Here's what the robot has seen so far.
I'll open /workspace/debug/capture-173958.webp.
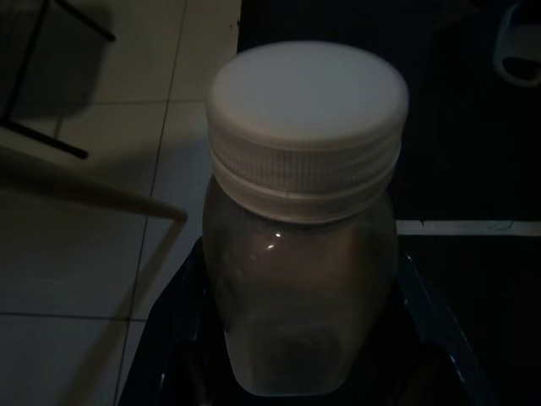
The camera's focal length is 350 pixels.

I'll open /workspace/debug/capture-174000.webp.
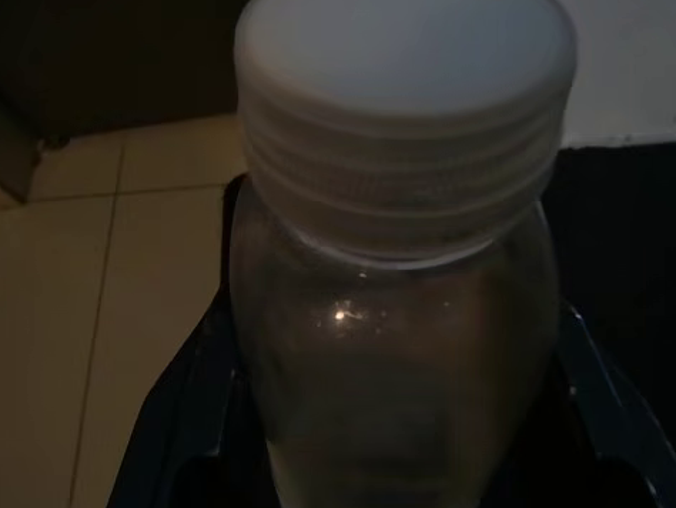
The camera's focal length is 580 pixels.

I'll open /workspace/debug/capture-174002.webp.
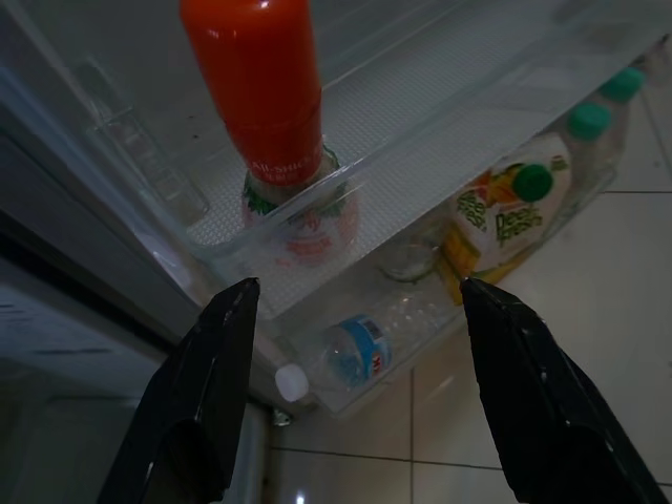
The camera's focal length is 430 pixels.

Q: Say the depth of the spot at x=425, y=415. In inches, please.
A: 29.0
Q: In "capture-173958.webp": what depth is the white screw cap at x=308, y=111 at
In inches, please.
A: 2.2
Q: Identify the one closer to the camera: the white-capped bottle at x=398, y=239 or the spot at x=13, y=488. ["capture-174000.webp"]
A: white-capped bottle at x=398, y=239
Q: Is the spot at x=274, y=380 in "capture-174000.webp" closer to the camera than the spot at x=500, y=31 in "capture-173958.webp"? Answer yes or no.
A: yes
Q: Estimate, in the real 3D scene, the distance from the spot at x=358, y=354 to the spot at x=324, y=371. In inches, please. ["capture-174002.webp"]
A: 1.4
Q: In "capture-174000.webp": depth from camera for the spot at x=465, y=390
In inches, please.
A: 2.7
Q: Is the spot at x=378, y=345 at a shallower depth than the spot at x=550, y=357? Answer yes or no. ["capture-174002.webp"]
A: no
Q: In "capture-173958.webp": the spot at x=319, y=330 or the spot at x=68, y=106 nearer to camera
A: spot at x=319, y=330
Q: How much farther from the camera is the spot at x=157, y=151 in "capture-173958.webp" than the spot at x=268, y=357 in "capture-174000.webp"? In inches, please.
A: 32.9
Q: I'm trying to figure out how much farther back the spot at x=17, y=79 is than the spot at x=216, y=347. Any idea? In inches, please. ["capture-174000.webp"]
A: 29.5
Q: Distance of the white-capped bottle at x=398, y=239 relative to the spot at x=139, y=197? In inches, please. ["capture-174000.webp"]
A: 35.5
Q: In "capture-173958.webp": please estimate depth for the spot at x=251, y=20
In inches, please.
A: 40.8
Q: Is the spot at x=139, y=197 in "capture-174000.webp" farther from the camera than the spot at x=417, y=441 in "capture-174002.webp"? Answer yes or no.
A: yes
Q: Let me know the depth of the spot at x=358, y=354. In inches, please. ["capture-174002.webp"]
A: 15.3
